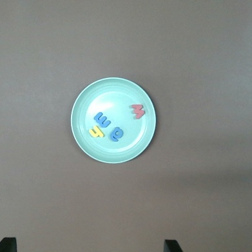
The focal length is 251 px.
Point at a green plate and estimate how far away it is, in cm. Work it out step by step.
Position in the image: (114, 89)
Edges: (83, 90), (143, 150)
Apparent span = √((143 - 83)² + (150 - 90)²) = 85 px
True span ≈ 20.0 cm
Distance from the camera = focal length × true span / apparent span = 251 × 20.0 / 85 = 59.1 cm
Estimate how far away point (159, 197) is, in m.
0.628
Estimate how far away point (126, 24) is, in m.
0.567
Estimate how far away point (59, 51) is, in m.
0.595
